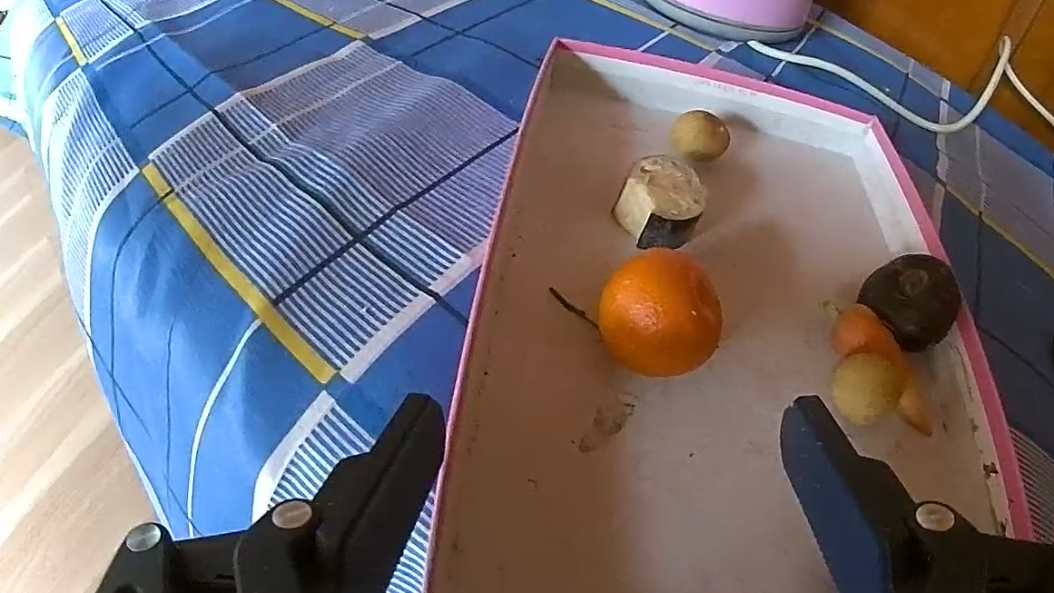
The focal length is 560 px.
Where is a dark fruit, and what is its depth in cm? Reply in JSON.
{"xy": [908, 300], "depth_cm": 19.8}
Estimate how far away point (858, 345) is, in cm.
19.1
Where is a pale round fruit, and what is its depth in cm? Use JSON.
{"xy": [865, 389], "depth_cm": 17.4}
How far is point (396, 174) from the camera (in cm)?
22.3
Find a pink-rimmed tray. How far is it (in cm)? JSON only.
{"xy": [470, 372], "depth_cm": 15.0}
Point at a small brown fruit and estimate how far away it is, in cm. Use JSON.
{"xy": [700, 134], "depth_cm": 25.2}
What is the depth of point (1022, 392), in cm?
22.0
